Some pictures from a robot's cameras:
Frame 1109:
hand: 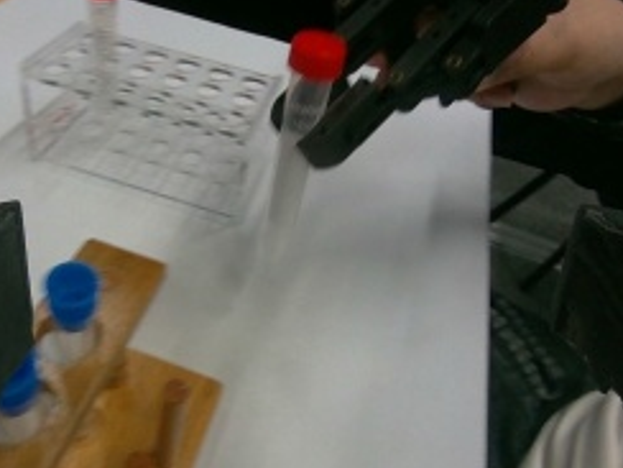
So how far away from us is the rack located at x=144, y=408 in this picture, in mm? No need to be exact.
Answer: 247 millimeters.
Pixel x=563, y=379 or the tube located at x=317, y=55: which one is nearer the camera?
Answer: The tube located at x=317, y=55.
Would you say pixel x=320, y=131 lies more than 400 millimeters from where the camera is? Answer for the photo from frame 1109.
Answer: No.
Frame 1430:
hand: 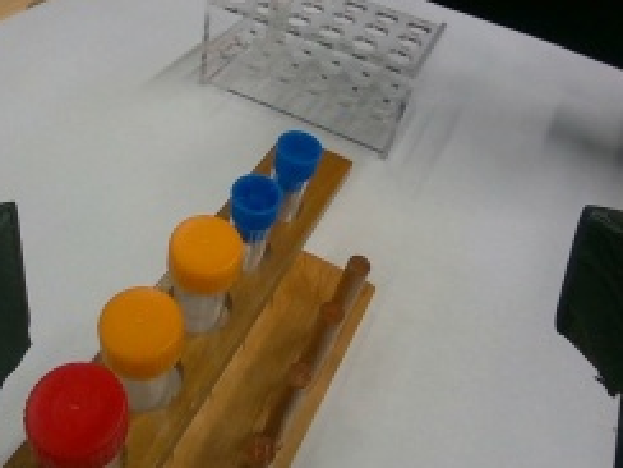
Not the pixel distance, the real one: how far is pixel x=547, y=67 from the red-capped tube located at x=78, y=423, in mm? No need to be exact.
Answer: 545 millimeters.
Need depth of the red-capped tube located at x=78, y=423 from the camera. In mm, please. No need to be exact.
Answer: 109 millimeters.
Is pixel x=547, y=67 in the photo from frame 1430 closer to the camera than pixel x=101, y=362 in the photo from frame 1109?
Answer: No.
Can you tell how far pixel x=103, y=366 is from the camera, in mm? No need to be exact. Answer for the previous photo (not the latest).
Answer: 181 millimeters.
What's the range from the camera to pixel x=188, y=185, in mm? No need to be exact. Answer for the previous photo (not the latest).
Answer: 377 millimeters.
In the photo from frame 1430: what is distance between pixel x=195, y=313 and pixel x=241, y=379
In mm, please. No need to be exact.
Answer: 93 millimeters.
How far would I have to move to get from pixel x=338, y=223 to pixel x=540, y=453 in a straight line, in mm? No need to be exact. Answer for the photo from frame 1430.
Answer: 157 millimeters.
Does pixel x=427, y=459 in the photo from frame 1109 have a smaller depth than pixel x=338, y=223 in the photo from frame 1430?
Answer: Yes.
